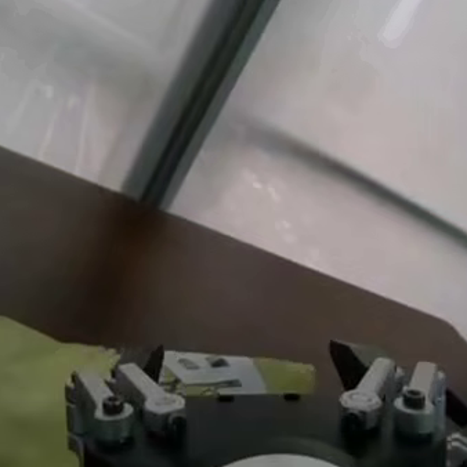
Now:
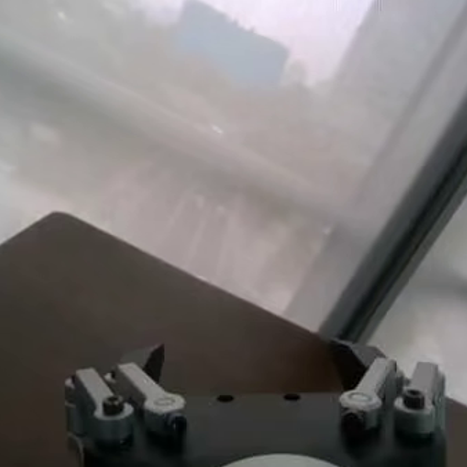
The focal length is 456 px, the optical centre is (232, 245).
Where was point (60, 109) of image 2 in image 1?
out of view
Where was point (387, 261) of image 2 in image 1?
[185, 108]
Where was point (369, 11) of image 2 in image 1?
out of view
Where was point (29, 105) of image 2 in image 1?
out of view
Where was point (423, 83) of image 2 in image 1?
out of view
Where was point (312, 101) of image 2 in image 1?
out of view
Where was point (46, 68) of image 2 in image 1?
out of view
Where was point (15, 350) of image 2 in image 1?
out of view
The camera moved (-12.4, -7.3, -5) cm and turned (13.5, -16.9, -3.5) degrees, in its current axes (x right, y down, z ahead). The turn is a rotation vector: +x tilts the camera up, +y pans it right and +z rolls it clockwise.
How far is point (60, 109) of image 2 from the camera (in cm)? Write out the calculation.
In image 1: out of view, so can't triangulate
Estimated depth ≈ 78.1 cm
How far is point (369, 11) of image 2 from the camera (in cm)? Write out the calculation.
In image 1: out of view, so can't triangulate
Estimated depth ≈ 69.1 cm
